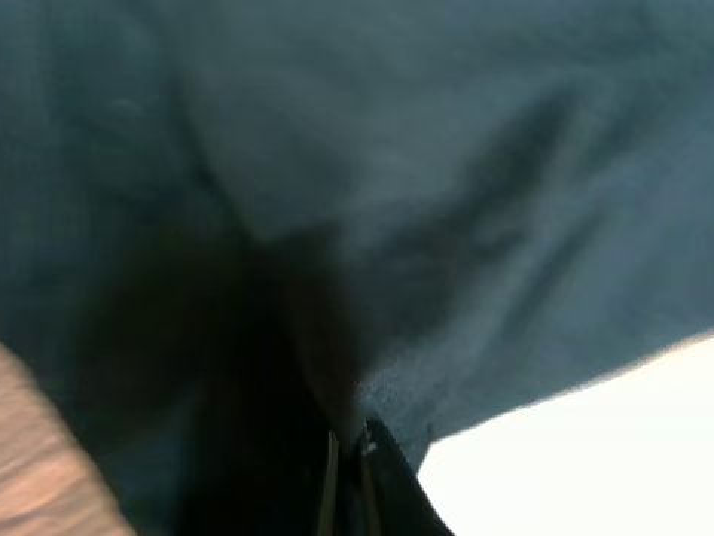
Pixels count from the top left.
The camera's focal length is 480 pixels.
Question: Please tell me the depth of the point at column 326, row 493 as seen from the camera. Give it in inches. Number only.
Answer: 2.7

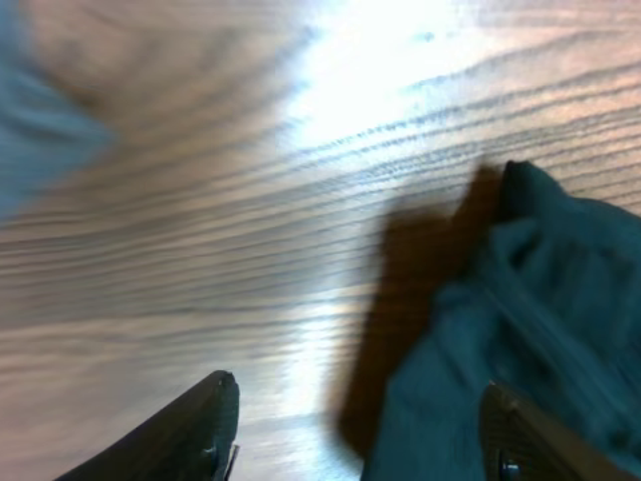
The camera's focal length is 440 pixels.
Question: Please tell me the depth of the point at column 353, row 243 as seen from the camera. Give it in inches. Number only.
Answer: 8.4

